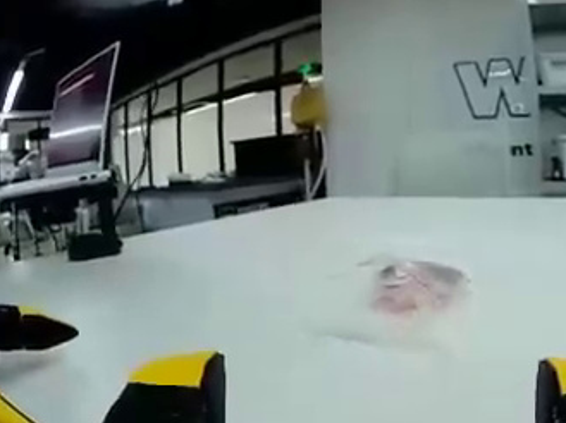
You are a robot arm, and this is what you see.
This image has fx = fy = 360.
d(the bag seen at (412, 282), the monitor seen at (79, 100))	0.731 metres
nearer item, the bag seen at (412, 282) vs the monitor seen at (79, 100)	the bag
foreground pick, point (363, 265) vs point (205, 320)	point (205, 320)
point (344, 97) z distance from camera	2.828 metres
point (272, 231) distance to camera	0.697 metres
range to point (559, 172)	1.755 metres
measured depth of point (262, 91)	4.075 metres
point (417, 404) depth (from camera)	0.157 metres
